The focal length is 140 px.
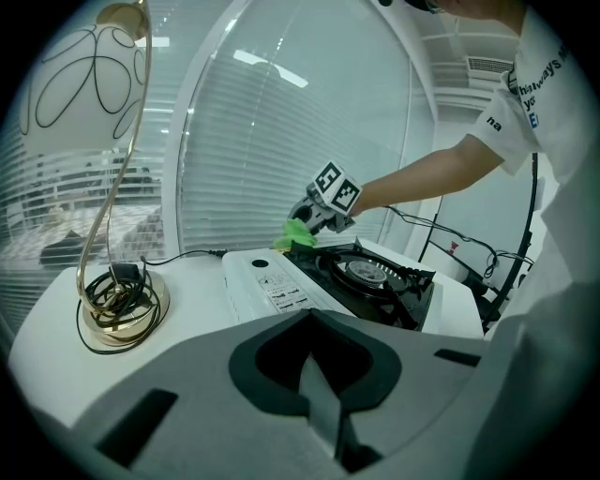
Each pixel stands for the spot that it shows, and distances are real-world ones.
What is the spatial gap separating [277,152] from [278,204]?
157 millimetres

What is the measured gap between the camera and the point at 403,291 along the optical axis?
173 mm

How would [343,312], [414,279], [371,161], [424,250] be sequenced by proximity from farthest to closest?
[424,250] → [371,161] → [414,279] → [343,312]

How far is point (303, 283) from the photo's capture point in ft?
0.55

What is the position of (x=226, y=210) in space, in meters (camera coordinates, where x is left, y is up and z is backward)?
(0.209, 0.080, -0.348)

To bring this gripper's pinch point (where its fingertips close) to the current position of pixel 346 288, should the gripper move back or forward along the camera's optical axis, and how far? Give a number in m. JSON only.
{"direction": "forward", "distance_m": 0.067}

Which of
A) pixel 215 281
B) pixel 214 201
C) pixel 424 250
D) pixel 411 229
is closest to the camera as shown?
pixel 215 281

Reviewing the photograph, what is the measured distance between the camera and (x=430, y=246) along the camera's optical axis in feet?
4.49

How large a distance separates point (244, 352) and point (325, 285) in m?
0.14

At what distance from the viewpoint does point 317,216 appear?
298mm

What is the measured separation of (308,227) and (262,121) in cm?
31.3

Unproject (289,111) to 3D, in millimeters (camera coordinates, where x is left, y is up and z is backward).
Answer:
(43, 373, -323)

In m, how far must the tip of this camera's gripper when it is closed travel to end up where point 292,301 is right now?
0.03

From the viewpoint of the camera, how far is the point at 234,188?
34.1 cm

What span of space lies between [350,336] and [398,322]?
9.3cm

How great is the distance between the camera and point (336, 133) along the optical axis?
1.438 feet

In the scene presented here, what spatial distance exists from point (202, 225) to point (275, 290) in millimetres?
308

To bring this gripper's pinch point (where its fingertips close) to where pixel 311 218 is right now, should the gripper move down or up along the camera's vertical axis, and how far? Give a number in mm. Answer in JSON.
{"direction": "up", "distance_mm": 99}

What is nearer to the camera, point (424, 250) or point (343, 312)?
point (343, 312)

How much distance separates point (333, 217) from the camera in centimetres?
28.9

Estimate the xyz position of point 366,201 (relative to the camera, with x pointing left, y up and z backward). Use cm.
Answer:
(-13.4, 8.5, -28.7)

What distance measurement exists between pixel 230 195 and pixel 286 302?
328 millimetres

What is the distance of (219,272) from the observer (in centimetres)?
28.1

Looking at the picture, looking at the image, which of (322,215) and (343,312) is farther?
(322,215)

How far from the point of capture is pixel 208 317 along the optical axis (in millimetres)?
173

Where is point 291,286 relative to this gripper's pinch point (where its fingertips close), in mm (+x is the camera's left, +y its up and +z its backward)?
(23, 0, -49)
